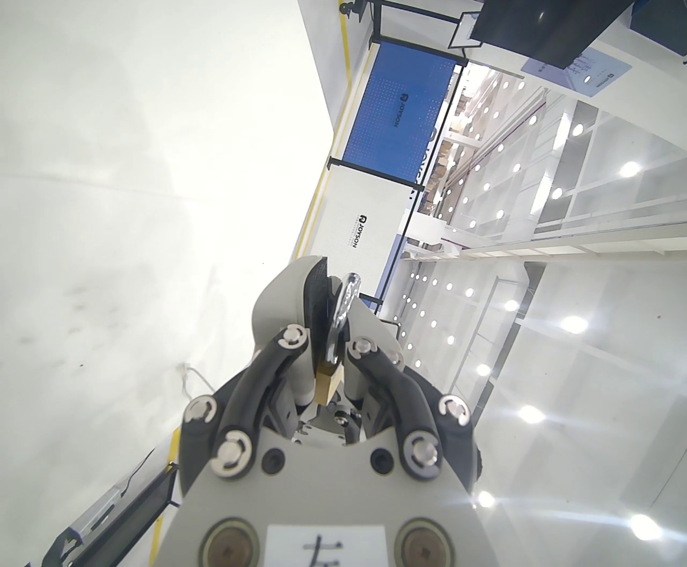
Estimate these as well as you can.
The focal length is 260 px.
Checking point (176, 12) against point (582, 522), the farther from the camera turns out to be point (582, 522).
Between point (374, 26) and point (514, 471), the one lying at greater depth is point (514, 471).
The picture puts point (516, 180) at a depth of four hundred sixty-one centimetres.
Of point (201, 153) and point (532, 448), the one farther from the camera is point (532, 448).
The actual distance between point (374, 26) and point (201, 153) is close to three hundred fifty-one centimetres.
